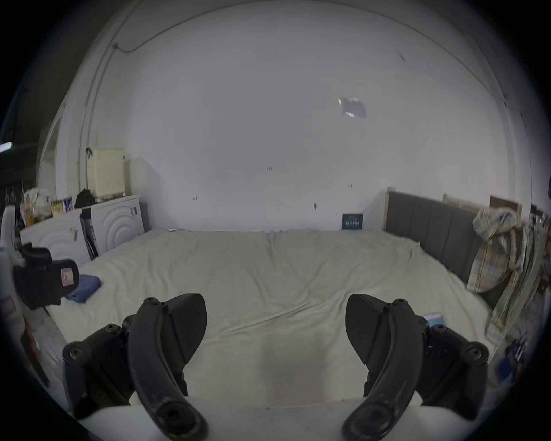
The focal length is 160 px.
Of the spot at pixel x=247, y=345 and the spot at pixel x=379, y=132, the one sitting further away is the spot at pixel x=379, y=132.
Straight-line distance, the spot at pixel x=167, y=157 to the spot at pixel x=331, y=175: 1.43 metres.
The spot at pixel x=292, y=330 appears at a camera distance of 0.37 metres.
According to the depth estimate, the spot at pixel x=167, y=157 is 1.20 metres from the camera.
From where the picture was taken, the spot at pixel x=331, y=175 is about 1.14 metres away.
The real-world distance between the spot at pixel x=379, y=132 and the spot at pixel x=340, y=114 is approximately 0.35 metres.
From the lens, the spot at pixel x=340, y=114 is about 1.01 metres away.
